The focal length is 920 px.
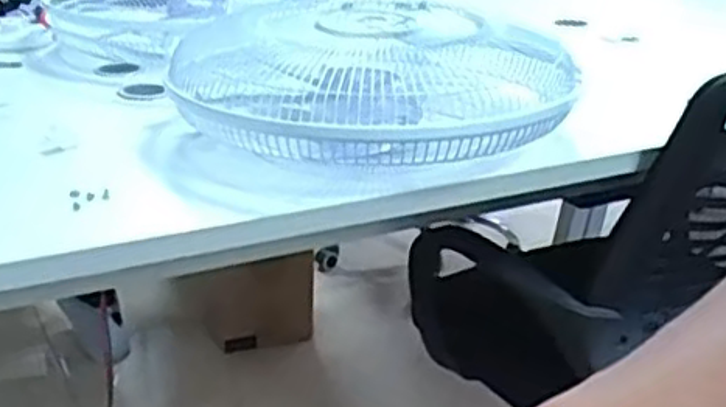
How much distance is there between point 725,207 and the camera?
1102mm

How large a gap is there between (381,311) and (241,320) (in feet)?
1.192

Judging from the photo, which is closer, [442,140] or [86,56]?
[442,140]

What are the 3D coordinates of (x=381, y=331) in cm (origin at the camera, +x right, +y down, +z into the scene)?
(4.6, 31.6, 224.1)

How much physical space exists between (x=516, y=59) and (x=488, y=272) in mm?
289

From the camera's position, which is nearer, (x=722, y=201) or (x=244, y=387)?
(x=722, y=201)

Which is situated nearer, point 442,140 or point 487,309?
point 442,140

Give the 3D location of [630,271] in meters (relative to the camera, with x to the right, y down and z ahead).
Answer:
(0.342, 0.087, 1.183)

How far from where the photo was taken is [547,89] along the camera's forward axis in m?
1.104

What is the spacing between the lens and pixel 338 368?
2210 mm

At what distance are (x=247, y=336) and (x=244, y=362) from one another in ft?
0.226

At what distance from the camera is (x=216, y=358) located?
6.964 feet

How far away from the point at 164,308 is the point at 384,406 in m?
0.569

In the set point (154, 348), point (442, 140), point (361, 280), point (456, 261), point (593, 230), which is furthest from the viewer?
point (361, 280)

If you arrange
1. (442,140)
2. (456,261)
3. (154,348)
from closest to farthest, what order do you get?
(442,140), (456,261), (154,348)

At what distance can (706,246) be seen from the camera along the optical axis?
1150 millimetres

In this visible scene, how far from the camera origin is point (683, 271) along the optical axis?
3.864 feet

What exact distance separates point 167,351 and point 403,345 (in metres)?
0.558

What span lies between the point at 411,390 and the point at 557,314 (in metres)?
1.018

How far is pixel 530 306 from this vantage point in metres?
1.193

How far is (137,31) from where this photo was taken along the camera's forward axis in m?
1.326

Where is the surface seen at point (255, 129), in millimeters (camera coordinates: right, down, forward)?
(-99, -68, 849)

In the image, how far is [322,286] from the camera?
8.241 ft
